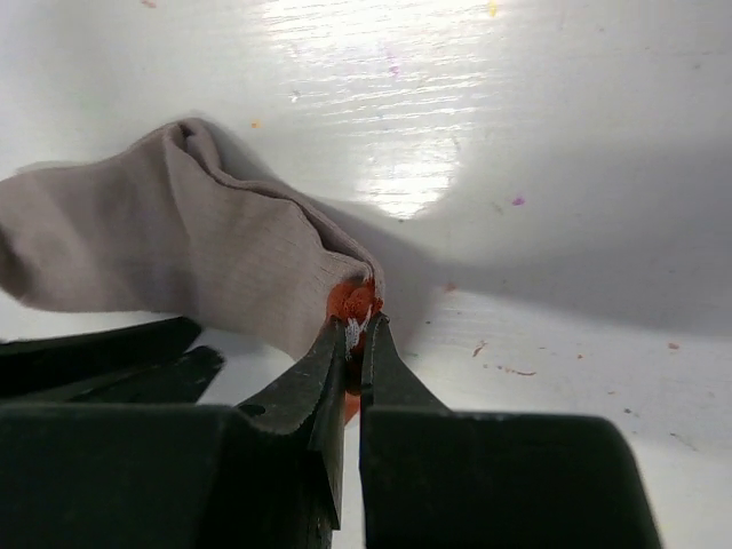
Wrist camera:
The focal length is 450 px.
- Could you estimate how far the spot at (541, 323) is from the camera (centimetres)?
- 15.5 centimetres
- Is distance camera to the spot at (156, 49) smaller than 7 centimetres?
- no
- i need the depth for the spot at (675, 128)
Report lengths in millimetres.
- 113 millimetres
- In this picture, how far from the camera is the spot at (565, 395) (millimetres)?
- 165 millimetres
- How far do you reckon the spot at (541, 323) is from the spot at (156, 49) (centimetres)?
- 17.1 centimetres
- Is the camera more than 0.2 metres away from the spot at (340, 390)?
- no
